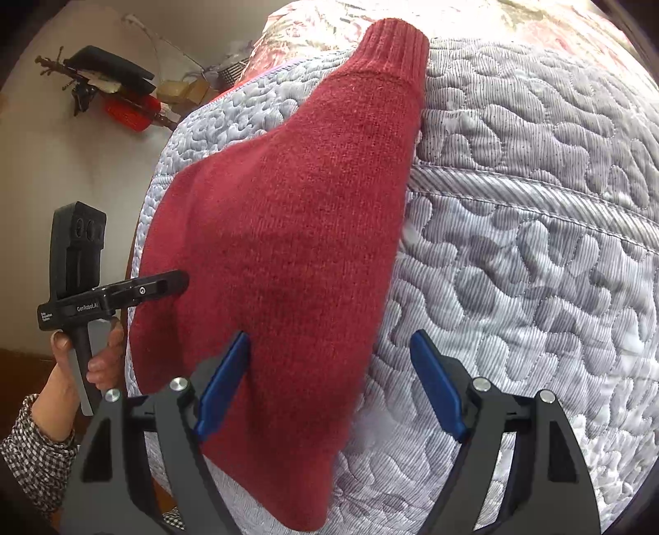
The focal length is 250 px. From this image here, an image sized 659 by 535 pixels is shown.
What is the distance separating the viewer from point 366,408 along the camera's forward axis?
0.519ft

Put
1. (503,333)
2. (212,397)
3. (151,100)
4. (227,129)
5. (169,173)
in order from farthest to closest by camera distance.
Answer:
(151,100) → (169,173) → (227,129) → (503,333) → (212,397)

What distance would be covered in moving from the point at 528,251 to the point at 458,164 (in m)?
0.064

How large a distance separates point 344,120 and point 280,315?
101mm

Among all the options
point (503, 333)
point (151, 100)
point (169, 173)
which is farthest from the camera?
point (151, 100)

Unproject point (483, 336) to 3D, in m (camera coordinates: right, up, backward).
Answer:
(0.088, -0.038, -0.124)

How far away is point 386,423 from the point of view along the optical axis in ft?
0.486

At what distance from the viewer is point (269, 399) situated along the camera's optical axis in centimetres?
11.3

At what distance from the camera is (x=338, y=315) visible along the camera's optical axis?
110mm

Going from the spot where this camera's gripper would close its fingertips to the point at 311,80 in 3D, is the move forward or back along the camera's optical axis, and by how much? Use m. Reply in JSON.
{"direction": "forward", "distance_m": 0.051}

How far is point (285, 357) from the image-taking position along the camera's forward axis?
0.111 metres

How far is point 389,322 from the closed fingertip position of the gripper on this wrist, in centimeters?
4.8

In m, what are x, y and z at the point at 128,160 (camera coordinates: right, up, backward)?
(-1.664, 0.907, -1.454)

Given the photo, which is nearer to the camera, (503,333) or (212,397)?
(212,397)

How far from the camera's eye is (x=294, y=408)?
0.110m

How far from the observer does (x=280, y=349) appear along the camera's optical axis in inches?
4.41

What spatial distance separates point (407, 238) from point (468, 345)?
0.075m

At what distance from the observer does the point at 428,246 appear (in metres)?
0.146

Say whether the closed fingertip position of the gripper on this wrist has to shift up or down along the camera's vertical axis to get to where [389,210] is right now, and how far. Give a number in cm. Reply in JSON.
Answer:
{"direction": "up", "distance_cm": 6.5}

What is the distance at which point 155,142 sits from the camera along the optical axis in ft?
5.305

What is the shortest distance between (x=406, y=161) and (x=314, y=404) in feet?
0.424

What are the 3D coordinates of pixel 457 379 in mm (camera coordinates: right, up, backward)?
(47, -41, -80)

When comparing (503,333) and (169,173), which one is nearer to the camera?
(503,333)

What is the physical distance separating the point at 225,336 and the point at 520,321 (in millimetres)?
165

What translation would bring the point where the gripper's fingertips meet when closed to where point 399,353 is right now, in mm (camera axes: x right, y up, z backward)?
(43, -17, -23)

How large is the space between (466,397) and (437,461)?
0.100m

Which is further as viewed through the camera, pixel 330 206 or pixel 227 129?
pixel 227 129
